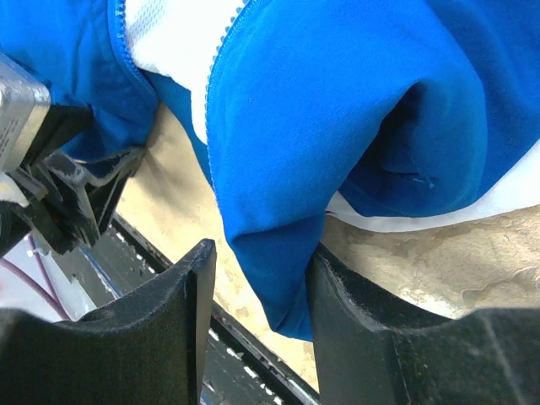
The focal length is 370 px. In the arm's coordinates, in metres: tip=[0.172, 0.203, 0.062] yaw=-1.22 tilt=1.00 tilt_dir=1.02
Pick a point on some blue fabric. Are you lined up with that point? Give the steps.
Blue fabric: at (429, 83)
Going straight down, the gripper lands at: (332, 225)
Error right in the image ≈ 0.068 m
Error up in the image ≈ 0.055 m
Image right, in the arm's axes = (cos(yaw), sin(yaw)) = (cos(-1.22), sin(-1.22)) = (0.344, -0.939)
Image up, in the arm's axes = (-sin(yaw), cos(yaw)) = (0.939, 0.344)
Move = error right · image right + error up · image up = 0.068 · (0.344, -0.939) + 0.055 · (0.939, 0.344) = (0.075, -0.045) m
New position = tip + move = (0.172, 0.203) + (0.075, -0.045) = (0.247, 0.158) m
Distance to move = √(0.075² + (-0.045)²) = 0.087 m
Lined up (within 0.02 m)? 0.087 ≥ 0.02, so no
